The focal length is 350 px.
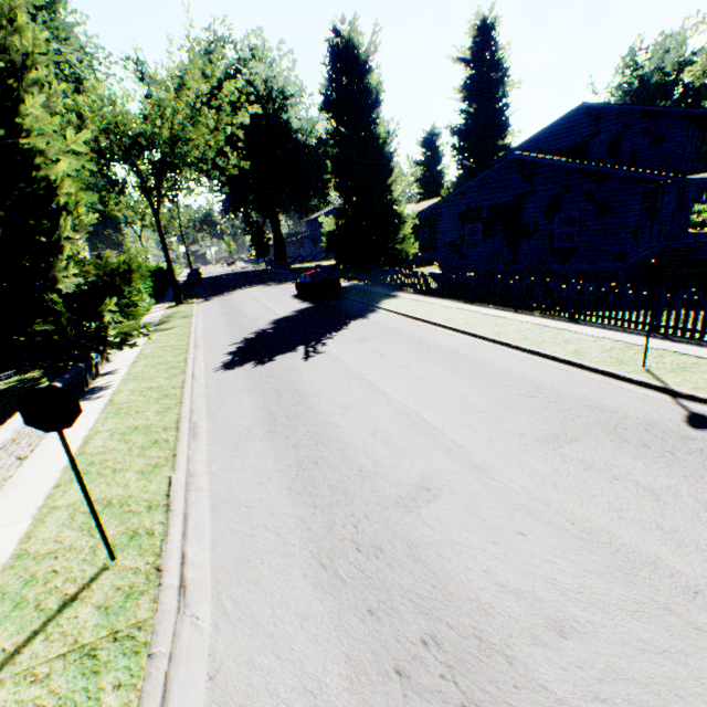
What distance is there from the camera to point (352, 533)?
4.48m

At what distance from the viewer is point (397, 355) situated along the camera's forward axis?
10.8m

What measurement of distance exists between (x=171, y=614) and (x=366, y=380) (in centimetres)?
627

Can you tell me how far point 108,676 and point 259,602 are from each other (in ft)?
4.39

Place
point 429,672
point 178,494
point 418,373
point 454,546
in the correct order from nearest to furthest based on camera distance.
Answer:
point 429,672 < point 454,546 < point 178,494 < point 418,373

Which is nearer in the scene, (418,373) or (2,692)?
(2,692)

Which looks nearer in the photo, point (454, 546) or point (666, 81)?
point (454, 546)

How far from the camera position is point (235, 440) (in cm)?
704

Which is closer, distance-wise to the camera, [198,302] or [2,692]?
[2,692]

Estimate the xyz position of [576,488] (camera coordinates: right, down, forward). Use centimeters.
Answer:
(299, 182, 475)

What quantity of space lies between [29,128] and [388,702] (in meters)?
13.4

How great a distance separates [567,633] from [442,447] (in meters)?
3.02

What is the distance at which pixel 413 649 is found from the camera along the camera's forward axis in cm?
315

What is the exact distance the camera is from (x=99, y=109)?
22.4m

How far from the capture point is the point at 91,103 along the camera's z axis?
2227cm

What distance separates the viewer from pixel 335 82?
22.1 m

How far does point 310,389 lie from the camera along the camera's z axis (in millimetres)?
9016

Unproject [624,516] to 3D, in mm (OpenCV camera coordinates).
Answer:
(3249, 1952, 4234)

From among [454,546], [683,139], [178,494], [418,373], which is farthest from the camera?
[683,139]

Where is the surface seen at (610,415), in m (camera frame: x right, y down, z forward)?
(4.61, 1.12, 6.34)

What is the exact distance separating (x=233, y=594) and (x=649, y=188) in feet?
76.2

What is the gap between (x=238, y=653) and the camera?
10.8 ft

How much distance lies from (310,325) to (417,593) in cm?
1319
